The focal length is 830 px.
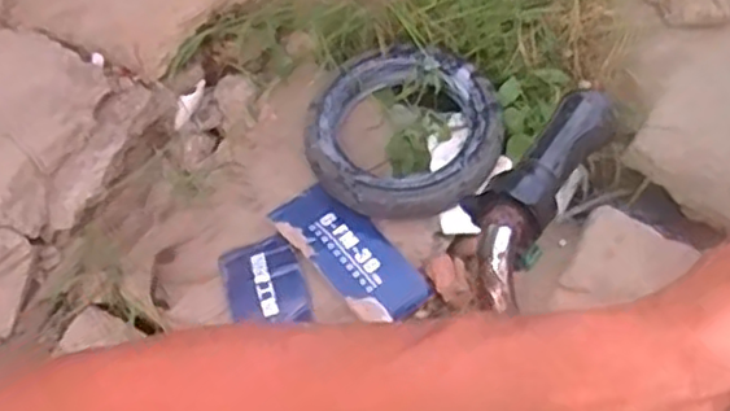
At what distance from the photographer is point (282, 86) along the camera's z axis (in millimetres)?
1650

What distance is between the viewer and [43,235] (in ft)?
5.032

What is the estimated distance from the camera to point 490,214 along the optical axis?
0.509 meters

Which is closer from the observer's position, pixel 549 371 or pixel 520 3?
pixel 549 371

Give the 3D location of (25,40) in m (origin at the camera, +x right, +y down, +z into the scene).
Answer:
(-0.657, -0.319, 1.622)

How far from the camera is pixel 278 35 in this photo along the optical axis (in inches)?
69.22

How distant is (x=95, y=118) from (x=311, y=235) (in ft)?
1.545

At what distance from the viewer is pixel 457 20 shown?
5.501 feet

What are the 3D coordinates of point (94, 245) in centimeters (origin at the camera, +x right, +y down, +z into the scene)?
(-51.6, 7.6, 159.4)

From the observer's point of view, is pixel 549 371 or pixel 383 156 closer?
pixel 549 371

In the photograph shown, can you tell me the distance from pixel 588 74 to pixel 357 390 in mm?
1404

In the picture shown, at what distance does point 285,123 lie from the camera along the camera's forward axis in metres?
1.666

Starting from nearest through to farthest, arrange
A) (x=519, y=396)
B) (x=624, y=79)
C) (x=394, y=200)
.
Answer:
(x=519, y=396) → (x=394, y=200) → (x=624, y=79)

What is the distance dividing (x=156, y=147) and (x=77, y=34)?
0.261 metres

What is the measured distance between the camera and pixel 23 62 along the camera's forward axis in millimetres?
1600

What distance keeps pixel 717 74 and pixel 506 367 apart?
58.46 inches

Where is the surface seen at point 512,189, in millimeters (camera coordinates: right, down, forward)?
(92, -10, 512)

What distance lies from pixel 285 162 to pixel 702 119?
2.699 feet

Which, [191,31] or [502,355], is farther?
[191,31]

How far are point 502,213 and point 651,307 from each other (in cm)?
18.2

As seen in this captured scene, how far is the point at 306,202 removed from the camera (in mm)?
1558

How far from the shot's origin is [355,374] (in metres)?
0.330

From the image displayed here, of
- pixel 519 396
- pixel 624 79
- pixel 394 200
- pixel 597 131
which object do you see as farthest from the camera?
pixel 624 79
